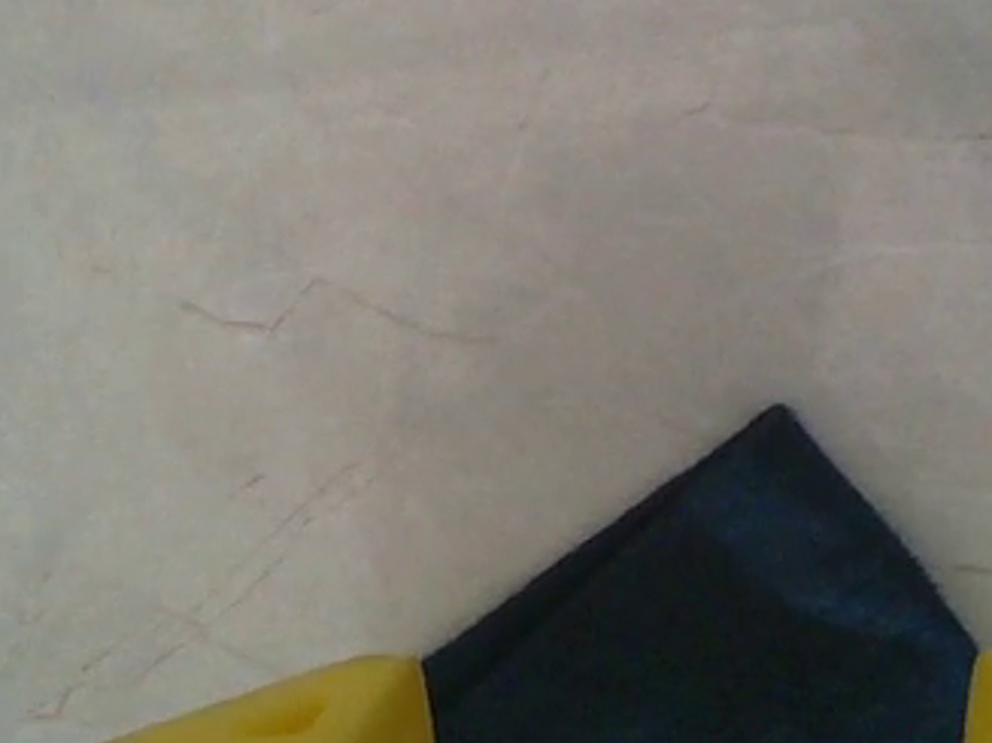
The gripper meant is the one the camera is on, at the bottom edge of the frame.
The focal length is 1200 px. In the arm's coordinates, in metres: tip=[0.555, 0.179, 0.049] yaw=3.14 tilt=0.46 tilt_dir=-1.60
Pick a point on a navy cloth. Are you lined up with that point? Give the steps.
Navy cloth: pixel (699, 732)
Going straight down, the gripper lands at: (689, 618)
Error right in the image ≈ 0.001 m
Error up in the image ≈ -0.012 m
Image right, in the arm's axes = (cos(yaw), sin(yaw)) = (cos(3.14), sin(3.14)) = (-1.000, 0.002)
Image up, in the arm's axes = (-sin(yaw), cos(yaw)) = (-0.002, -1.000)
Move = error right * image right + error up * image up = 0.001 * (-1.000, 0.002) + (-0.012) * (-0.002, -1.000) = (-0.001, 0.012) m
Target = tip + move = (0.555, 0.179) + (-0.001, 0.012) = (0.554, 0.191) m
Distance to move = sqrt((-0.001)^2 + 0.012^2) = 0.012 m
Lined up (within 0.02 m)? 0.012 < 0.02, so yes
